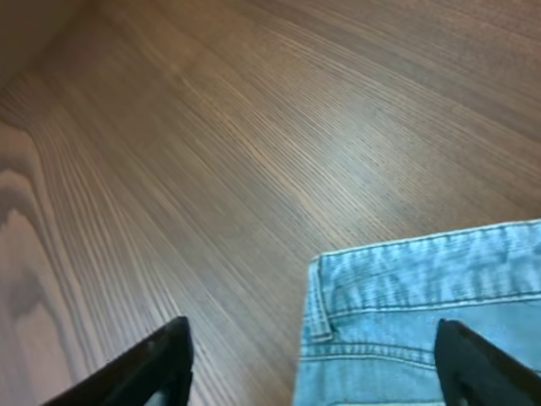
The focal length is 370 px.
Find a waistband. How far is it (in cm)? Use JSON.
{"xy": [532, 259], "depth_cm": 17.9}
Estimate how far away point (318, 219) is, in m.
0.27
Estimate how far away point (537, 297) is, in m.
0.17
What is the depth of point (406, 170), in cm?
25.7
